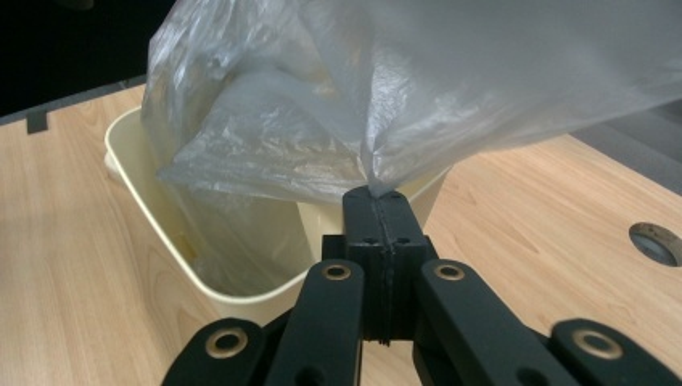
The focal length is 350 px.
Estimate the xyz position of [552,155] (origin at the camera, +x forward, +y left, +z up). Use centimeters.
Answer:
(40.9, -25.0, 4.4)

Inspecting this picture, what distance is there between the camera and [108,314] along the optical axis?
0.886 feet

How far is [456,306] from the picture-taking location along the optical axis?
0.198 ft

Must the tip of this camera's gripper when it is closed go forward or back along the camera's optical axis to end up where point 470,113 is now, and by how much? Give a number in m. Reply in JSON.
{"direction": "back", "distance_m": 0.020}

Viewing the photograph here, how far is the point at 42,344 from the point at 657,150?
180.0 centimetres

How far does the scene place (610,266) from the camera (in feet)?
1.018

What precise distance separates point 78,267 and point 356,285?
1.070 ft

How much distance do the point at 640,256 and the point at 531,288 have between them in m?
0.118

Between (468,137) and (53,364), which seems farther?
(53,364)

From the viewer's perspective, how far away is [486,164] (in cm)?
39.4

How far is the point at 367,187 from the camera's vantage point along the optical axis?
0.114m

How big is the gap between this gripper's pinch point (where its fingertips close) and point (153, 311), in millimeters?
239

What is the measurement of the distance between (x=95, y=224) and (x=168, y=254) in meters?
0.085

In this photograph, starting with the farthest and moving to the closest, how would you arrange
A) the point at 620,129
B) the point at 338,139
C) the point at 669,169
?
the point at 620,129
the point at 669,169
the point at 338,139

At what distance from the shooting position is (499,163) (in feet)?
1.303

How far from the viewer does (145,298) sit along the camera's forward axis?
280 mm

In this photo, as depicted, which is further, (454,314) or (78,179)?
(78,179)

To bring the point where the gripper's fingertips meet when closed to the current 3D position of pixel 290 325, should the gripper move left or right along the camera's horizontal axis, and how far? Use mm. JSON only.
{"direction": "left", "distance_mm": 17}

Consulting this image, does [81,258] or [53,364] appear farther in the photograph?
[81,258]

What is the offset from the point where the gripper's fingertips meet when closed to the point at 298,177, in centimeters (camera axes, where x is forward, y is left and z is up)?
(1.7, 2.4, 1.2)

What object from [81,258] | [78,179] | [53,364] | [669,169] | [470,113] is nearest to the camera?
[470,113]

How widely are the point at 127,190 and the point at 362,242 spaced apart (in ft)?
1.156

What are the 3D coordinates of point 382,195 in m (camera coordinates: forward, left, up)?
(0.108, -0.013, -0.001)

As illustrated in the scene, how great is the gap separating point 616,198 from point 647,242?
5.3 centimetres

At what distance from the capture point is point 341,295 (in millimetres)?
64

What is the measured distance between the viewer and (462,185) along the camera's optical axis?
0.372 meters

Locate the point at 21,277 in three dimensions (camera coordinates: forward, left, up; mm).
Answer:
(290, 265, -71)
